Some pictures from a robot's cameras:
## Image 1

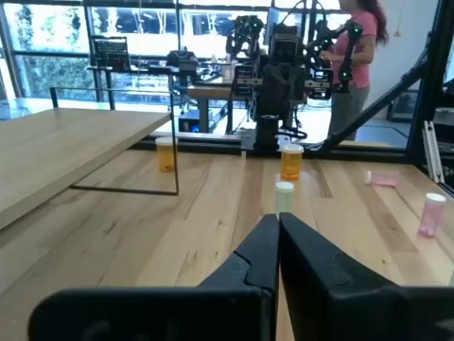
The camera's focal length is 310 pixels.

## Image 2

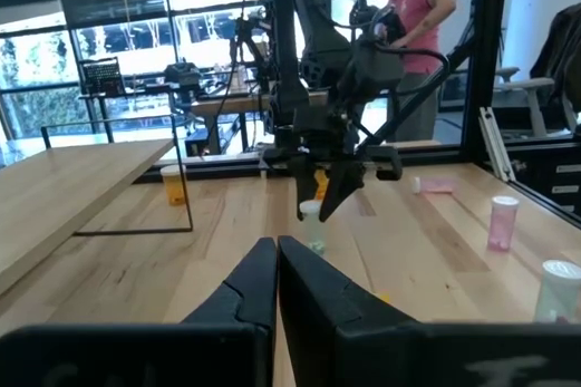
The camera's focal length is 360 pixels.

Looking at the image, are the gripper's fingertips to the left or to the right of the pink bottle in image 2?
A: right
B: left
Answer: B: left
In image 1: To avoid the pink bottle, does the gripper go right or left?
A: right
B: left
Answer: B: left
